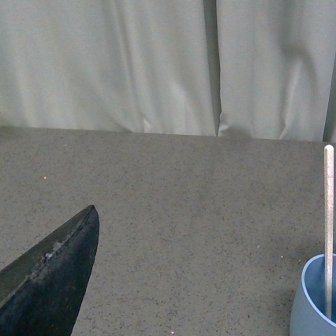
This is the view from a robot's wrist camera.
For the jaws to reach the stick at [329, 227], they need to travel 0.108 meters to the right, 0.127 meters down and 0.135 meters forward.
